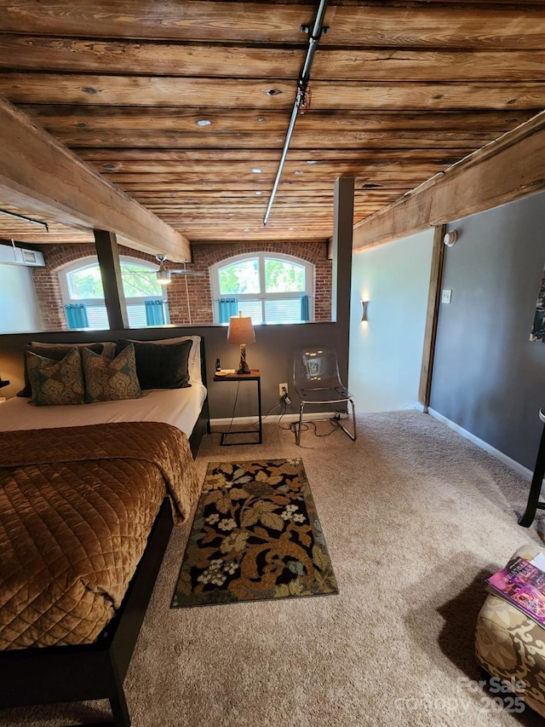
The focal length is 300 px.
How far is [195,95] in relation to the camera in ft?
5.24

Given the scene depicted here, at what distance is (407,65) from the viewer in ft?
4.72

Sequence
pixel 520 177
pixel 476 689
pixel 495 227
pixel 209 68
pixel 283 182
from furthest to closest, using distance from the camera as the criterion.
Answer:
pixel 283 182
pixel 495 227
pixel 520 177
pixel 209 68
pixel 476 689

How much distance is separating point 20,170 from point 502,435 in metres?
3.79

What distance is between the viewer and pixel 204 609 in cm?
141

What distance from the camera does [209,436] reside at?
3.05 m

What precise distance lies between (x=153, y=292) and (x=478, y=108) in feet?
19.1

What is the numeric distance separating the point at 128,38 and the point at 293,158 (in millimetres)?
1410

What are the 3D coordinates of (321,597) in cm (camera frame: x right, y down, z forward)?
(23, 112, 145)

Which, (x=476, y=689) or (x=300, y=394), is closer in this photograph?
(x=476, y=689)

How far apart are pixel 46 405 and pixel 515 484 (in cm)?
356

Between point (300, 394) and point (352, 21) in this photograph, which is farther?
point (300, 394)

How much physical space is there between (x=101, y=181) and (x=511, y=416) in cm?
392

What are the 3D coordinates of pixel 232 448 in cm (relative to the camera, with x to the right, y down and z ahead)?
(-37, 79, 280)

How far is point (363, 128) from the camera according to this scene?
6.51 ft

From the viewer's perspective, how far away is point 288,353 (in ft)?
10.6

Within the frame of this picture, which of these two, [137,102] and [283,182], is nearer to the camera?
[137,102]

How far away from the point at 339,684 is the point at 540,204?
2.97 m

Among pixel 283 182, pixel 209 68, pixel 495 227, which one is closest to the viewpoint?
pixel 209 68

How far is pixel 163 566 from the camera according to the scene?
165cm

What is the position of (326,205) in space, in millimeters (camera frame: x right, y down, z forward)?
(670, -1952, 3752)

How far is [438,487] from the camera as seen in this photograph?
2.21 meters

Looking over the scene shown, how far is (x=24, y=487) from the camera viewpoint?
1285 millimetres
